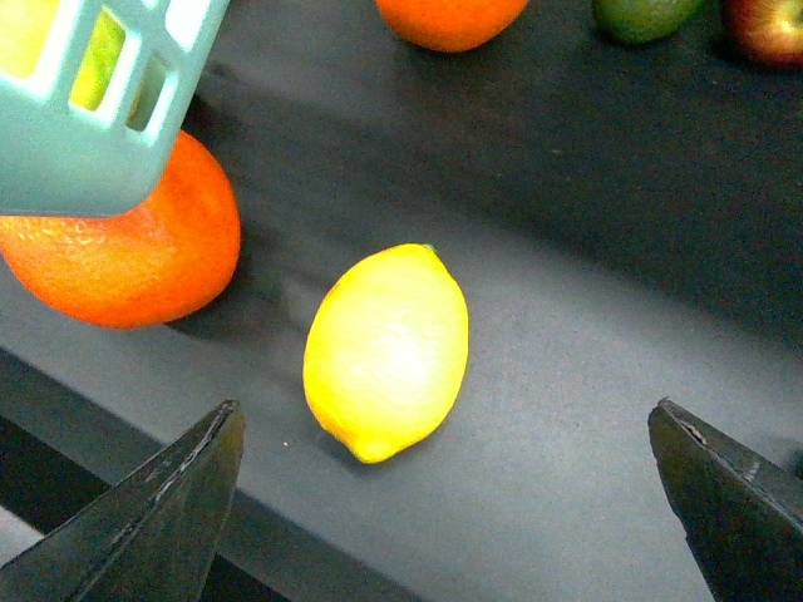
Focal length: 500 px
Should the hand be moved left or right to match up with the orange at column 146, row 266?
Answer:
Left
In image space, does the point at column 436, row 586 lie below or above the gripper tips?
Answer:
Below
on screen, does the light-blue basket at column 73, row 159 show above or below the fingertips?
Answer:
Above
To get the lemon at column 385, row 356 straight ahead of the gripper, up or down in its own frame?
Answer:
Down
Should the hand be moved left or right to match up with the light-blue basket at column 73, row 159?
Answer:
Left
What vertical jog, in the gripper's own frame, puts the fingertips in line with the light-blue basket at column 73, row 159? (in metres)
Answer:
0.048m up
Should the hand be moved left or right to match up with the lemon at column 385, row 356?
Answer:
Left
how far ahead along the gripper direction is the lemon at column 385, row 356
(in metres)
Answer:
Roughly 0.069m
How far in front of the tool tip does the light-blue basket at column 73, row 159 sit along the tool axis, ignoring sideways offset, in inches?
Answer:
Roughly 0.6in
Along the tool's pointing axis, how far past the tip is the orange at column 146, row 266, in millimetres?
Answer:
Roughly 91mm
